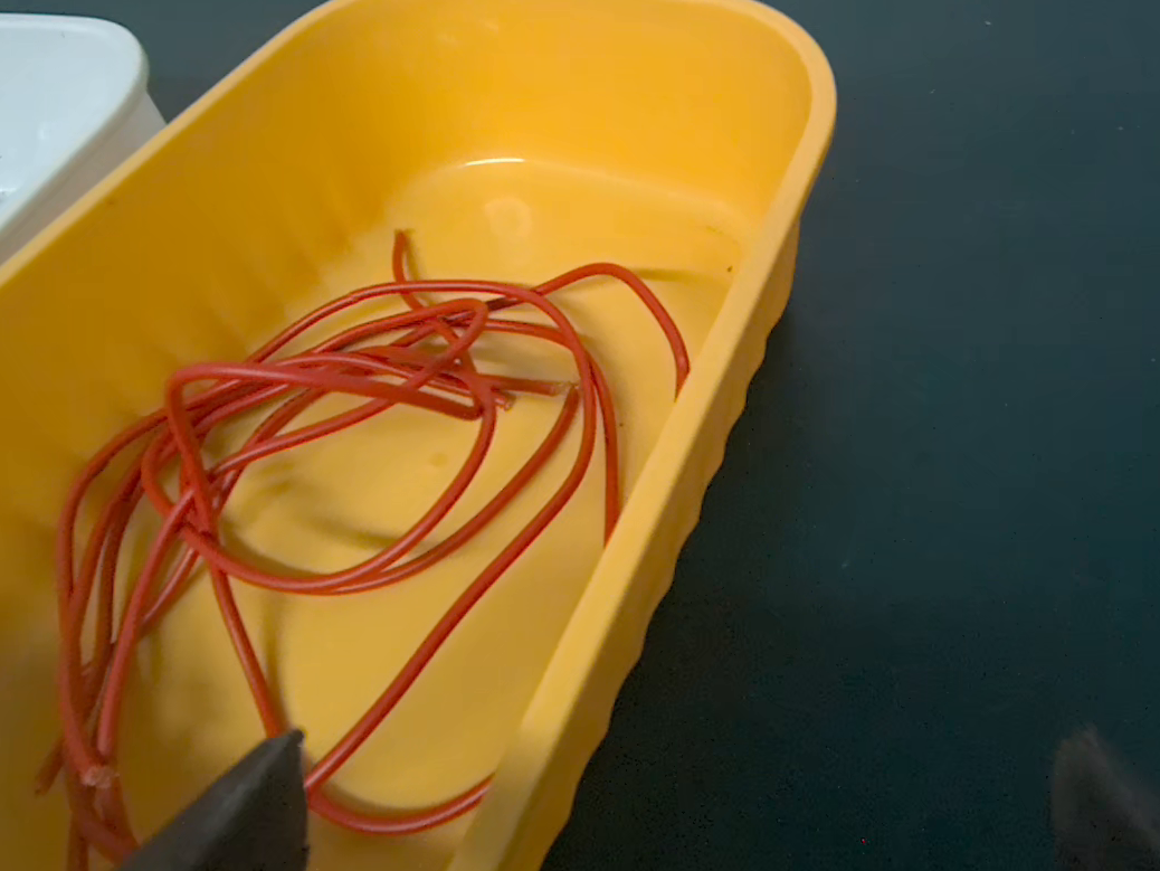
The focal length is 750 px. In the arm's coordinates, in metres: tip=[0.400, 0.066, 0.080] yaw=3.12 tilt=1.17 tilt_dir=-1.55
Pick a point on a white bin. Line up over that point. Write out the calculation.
White bin: pixel (5, 107)
Spot straight below the gripper: (706, 862)
Offset right in the picture ≈ -0.238 m
Offset up in the picture ≈ 0.210 m
Picture right, in the arm's axes = (cos(yaw), sin(yaw)) = (cos(3.12), sin(3.12)) = (-1.000, 0.022)
Picture up, in the arm's axes = (-sin(yaw), cos(yaw)) = (-0.022, -1.000)
Move = offset right × picture right + offset up × picture up = -0.238 × (-1.000, 0.022) + 0.210 × (-0.022, -1.000) = (0.233, -0.215) m
Target = tip + move = (0.400, 0.066) + (0.233, -0.215) = (0.633, -0.149) m
Distance to move = √(0.233² + (-0.215)²) = 0.317 m
Lined up already (within 0.02 m)? 0.317 ≥ 0.02, so no
